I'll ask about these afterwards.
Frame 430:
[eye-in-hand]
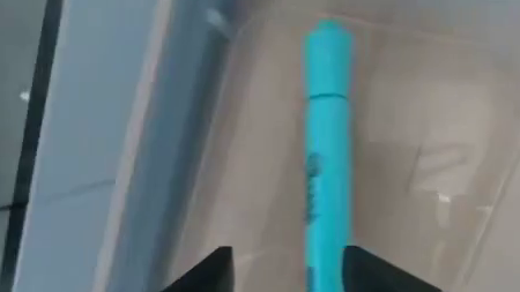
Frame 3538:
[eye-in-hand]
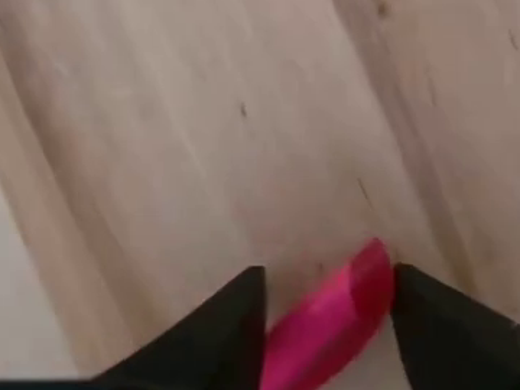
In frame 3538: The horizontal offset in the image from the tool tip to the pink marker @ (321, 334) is 3 mm left.
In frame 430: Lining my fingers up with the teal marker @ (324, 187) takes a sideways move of 12 mm right.
